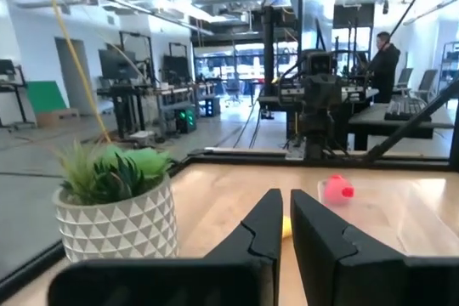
Which way, left or right, should a helper shove the potted plant, as seen by the camera, so the gap between it and the gripper shrinks?
Right.
Which way, right or left, would I slide the gripper in a photo edit to move it away from the potted plant?
Right.
